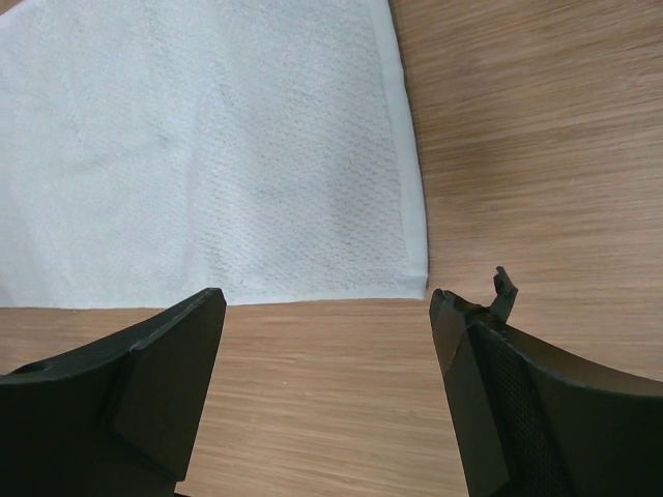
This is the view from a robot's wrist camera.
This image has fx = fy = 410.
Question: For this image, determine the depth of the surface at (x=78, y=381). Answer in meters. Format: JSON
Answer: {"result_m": 0.07}

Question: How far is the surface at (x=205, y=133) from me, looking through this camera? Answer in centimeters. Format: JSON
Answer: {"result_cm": 26}

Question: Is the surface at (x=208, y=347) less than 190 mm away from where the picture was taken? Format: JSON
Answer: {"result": true}

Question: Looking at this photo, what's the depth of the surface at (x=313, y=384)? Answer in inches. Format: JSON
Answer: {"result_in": 11}

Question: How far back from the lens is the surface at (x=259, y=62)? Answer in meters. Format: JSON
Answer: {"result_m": 0.23}

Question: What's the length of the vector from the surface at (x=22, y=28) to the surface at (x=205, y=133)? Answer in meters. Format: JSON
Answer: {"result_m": 0.17}

